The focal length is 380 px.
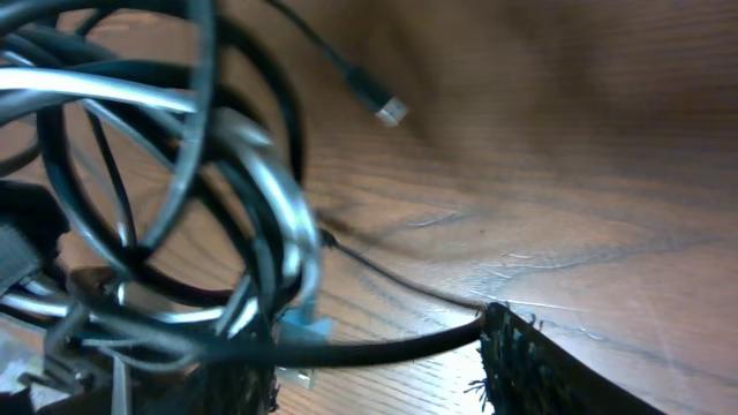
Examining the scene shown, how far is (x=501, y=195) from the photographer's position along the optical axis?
22.3 cm

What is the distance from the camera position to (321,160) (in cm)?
29.2

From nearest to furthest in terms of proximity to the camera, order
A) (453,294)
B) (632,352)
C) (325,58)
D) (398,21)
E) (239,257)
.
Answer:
(632,352) < (453,294) < (398,21) < (325,58) < (239,257)

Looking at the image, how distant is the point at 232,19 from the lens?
1.152 ft

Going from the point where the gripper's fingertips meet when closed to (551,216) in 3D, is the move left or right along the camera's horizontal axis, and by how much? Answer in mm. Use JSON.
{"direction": "right", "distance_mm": 105}

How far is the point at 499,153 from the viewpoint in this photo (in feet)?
0.736

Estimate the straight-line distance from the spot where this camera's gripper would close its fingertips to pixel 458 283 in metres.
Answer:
0.152

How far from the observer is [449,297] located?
0.237 m

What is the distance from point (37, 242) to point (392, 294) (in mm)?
197

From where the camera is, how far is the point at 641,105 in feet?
0.622

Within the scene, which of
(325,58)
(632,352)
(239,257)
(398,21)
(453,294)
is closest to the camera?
(632,352)

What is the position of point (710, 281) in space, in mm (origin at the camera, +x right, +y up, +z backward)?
(162, -36, -174)

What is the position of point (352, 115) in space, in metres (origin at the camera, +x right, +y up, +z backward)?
(-0.010, 0.067, -0.278)

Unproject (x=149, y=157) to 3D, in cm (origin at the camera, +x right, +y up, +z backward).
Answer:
(-23.8, 5.3, -40.9)

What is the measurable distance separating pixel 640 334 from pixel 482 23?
19.6 cm

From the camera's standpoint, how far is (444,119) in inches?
9.55

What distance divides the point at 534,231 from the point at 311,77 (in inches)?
7.93

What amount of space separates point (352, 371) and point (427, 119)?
0.612 feet

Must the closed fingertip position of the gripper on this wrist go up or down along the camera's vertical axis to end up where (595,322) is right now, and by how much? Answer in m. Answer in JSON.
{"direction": "down", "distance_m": 0.027}

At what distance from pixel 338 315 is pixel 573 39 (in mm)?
233

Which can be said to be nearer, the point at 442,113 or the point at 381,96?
the point at 442,113

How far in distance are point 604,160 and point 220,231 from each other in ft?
1.004

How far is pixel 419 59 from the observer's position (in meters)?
0.252

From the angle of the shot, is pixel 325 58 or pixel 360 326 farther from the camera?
pixel 325 58

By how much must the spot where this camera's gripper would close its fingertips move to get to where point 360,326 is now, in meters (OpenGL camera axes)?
(-0.004, -0.052, -0.174)

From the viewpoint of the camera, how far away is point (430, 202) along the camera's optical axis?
0.246 m

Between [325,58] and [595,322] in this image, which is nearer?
[595,322]
